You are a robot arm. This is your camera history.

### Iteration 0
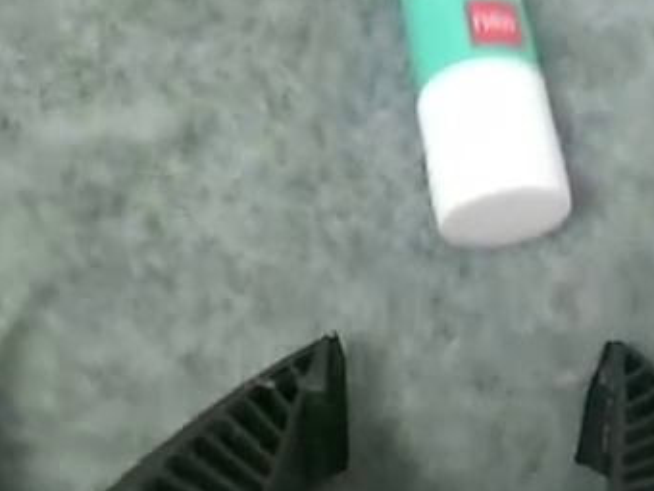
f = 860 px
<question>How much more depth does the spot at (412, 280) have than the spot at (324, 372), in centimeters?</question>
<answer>The spot at (412, 280) sits 4 centimeters further back.</answer>

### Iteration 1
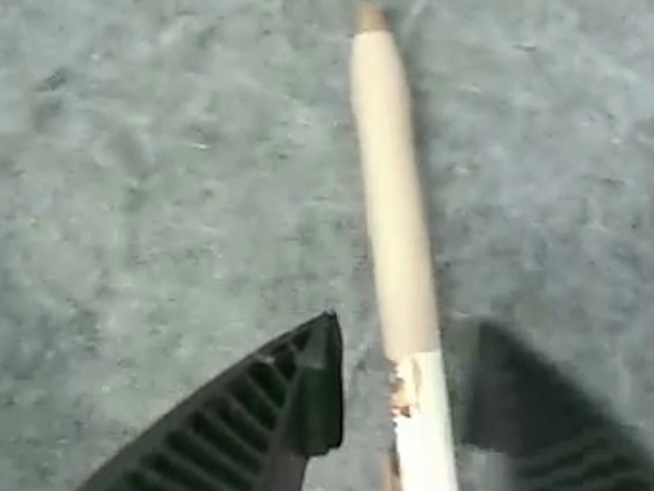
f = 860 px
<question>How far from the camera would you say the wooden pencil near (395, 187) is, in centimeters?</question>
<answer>About 17 centimeters from the camera.</answer>

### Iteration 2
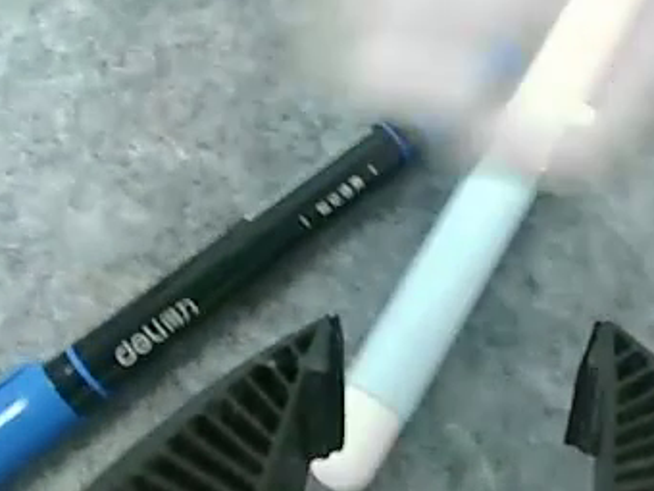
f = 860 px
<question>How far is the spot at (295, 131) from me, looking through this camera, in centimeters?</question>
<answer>17 centimeters from the camera.</answer>
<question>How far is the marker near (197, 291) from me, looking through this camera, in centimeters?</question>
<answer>Estimated at 15 centimeters.</answer>
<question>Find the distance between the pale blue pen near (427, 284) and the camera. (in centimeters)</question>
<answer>Depth: 15 centimeters.</answer>

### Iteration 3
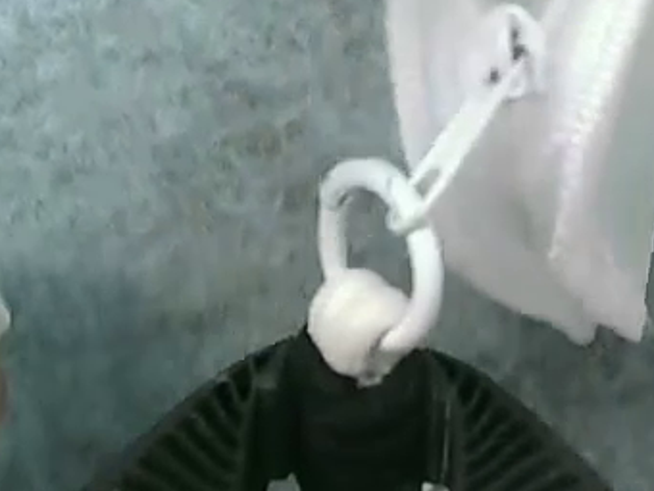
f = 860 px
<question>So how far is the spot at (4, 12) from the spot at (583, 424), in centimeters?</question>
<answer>Best guess: 25 centimeters.</answer>
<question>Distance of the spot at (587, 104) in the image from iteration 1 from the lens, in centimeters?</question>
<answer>Depth: 17 centimeters.</answer>
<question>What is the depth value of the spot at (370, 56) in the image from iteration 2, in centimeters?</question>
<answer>Roughly 17 centimeters from the viewpoint.</answer>
